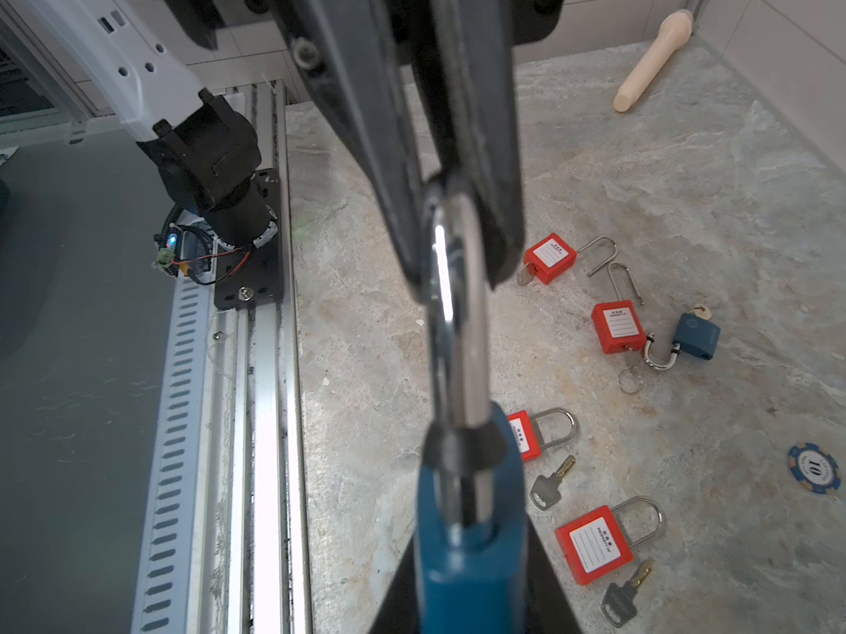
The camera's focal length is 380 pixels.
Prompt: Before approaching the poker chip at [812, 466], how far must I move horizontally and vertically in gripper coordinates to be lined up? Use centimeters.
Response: 31.0 cm to the right / 16.8 cm down

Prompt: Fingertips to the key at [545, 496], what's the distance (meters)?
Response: About 0.259 m

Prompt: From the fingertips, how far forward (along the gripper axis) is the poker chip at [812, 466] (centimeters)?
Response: About 18.0 cm

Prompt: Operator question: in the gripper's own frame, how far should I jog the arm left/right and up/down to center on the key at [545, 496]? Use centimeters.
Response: 7.3 cm to the right / 18.5 cm down

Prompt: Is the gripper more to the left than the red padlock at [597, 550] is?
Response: Yes

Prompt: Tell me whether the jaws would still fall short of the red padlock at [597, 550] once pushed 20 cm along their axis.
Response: No

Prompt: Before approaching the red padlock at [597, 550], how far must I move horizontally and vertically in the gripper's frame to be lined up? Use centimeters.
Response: 10.6 cm to the right / 19.1 cm down

